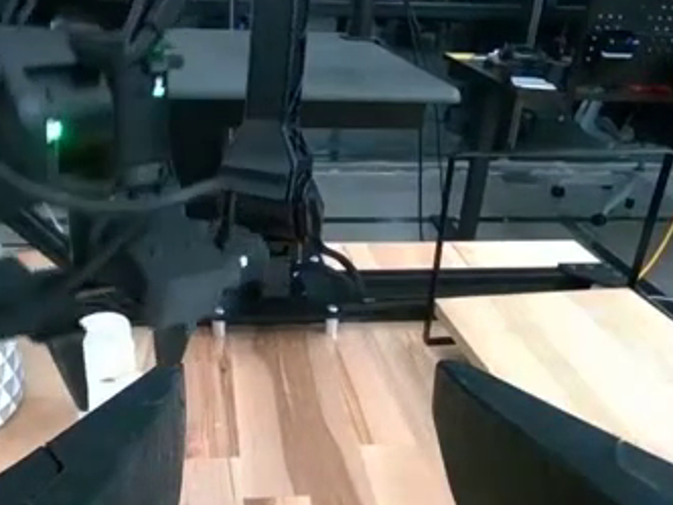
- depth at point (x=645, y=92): 228 centimetres
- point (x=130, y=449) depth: 7 centimetres
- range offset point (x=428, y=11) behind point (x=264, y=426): 310 centimetres
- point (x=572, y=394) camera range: 49 centimetres
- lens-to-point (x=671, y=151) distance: 261 centimetres
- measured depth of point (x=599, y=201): 354 centimetres
